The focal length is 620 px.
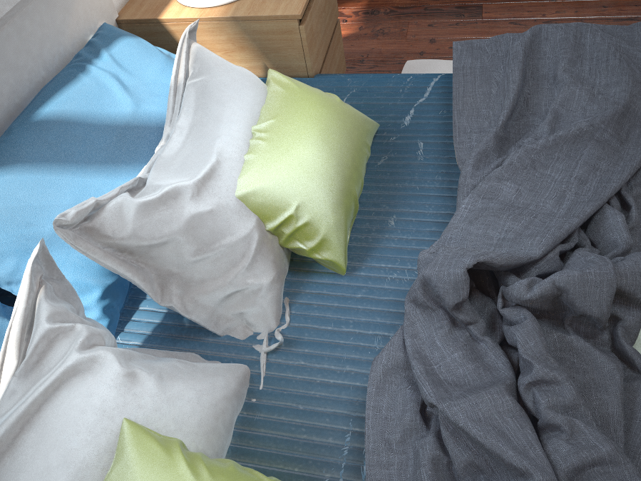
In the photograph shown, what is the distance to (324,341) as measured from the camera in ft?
4.12

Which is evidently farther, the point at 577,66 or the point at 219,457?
the point at 577,66

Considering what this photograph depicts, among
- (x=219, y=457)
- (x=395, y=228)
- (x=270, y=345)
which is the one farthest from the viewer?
(x=395, y=228)

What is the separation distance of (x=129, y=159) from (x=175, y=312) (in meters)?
0.38

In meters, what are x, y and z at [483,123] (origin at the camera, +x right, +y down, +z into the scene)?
(0.38, -0.27, 1.44)

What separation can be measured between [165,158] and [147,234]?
0.21 meters

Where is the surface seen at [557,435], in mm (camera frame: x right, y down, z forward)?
(336, 271, 958)

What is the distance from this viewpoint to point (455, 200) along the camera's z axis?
1.44 m

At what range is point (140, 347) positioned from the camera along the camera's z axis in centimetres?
131

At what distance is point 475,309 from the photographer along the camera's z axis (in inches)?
43.5

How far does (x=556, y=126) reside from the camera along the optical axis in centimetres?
135

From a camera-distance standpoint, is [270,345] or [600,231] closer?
[600,231]

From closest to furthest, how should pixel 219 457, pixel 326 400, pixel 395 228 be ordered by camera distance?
pixel 219 457 → pixel 326 400 → pixel 395 228

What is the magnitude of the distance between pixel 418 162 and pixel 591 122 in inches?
16.0

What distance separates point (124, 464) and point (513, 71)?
3.82 ft

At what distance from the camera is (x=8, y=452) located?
95 centimetres

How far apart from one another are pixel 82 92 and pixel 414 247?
873 mm

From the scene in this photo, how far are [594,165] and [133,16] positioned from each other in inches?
53.6

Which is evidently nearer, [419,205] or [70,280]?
[70,280]

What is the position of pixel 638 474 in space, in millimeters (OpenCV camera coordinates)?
(431, 311, 926)

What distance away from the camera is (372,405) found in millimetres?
1072

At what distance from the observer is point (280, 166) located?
130 centimetres

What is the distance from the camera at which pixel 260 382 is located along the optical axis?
1.22 m
